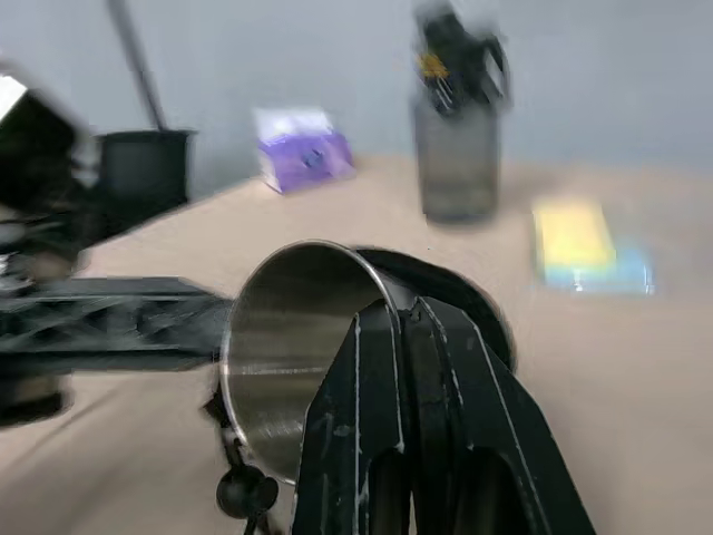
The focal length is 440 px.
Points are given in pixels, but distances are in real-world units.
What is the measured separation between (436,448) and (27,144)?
0.17m

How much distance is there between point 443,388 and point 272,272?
0.07m

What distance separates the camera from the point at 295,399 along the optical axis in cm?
13.0

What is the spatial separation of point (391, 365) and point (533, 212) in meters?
0.43

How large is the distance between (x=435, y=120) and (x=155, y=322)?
341 millimetres

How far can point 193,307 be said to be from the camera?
0.450ft

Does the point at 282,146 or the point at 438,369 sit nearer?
the point at 438,369

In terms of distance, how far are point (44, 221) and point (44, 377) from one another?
5.7 cm

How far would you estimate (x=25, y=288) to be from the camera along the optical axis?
131 millimetres

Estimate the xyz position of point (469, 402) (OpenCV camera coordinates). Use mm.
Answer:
(17, 19, 62)

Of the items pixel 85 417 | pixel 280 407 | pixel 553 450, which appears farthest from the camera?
pixel 85 417

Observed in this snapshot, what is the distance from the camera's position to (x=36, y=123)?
0.15 metres

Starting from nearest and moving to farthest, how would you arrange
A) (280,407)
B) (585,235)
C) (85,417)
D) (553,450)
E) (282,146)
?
(553,450) < (280,407) < (85,417) < (585,235) < (282,146)

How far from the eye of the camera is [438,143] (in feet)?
1.35

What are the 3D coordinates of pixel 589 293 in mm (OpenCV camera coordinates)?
(173, 18, 317)

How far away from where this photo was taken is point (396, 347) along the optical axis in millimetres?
72

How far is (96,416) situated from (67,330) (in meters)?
0.19

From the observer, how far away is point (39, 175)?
15.7cm

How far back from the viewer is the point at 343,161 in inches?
25.67

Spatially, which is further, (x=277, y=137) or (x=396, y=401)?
(x=277, y=137)

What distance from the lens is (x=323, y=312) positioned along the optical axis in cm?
13.6

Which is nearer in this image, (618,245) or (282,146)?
(618,245)

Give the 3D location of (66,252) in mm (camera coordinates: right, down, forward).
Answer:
(-106, -6, 161)
